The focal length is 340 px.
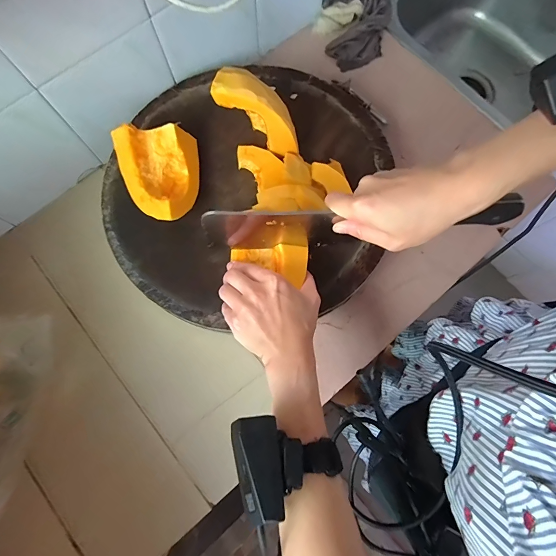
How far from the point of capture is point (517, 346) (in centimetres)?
27.7

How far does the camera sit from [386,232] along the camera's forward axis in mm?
286

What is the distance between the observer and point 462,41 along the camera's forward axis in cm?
72.1

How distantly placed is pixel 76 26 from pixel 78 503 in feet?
1.751

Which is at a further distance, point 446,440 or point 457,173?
point 446,440

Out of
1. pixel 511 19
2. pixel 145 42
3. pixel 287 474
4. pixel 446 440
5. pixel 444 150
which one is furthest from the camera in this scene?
pixel 511 19

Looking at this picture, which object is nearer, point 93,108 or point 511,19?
point 93,108

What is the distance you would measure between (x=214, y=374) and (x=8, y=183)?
0.376 meters

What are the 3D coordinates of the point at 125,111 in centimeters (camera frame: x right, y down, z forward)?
(-20.6, -22.6, 46.4)

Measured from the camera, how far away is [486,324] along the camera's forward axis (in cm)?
40.9

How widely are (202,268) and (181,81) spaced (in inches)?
10.74

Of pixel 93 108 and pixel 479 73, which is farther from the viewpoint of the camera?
pixel 479 73

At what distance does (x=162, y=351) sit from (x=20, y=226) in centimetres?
26.6

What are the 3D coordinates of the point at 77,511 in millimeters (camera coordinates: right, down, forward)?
(-240, 279, 409)

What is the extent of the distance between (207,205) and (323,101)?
8.38 inches

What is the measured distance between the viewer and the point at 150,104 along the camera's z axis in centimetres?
46.3

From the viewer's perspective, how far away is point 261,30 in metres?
0.506

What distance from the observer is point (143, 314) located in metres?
0.528

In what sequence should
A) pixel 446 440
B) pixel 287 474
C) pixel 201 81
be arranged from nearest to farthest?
pixel 287 474 < pixel 446 440 < pixel 201 81

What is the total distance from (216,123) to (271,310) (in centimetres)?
28.7

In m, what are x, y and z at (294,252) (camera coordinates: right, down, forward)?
(0.018, -0.028, 0.375)

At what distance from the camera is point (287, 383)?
0.309 meters

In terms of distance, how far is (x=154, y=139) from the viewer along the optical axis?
16.41 inches
